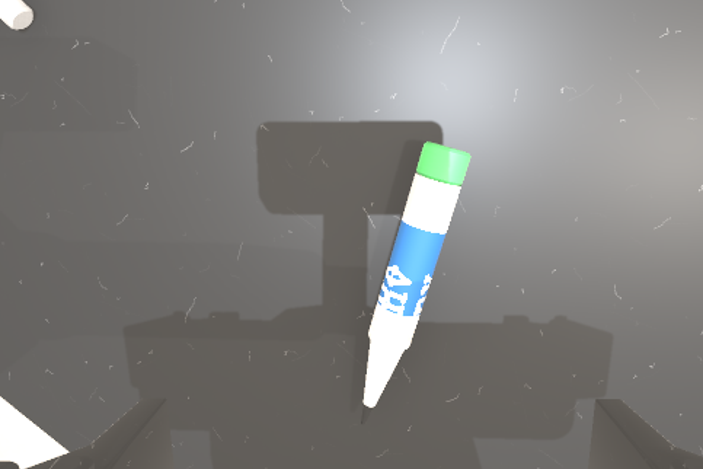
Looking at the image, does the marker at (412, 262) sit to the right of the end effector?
yep
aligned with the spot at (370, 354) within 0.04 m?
yep
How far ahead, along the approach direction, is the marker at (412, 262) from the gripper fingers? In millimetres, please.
70 mm
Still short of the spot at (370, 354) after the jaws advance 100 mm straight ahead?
nope
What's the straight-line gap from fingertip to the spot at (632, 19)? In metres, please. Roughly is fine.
0.16 m
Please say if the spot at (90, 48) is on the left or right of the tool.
left
